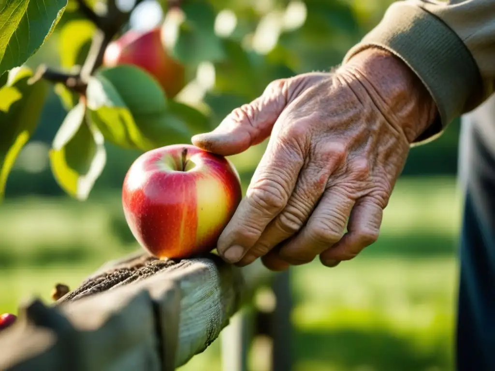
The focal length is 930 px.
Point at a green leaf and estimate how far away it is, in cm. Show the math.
Position in the image: (132, 109)
Endpoints: (90, 78), (181, 142)
Size in the image = √((181 − 90)² + (142 − 78)²) = 111 px
True size ≈ 7.2 cm
Distance = focal length × true size / size in the image = 930 × 7.2 / 111 = 60.3 cm
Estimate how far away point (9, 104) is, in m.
0.581
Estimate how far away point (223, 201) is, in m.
0.548
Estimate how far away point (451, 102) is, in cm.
63.4
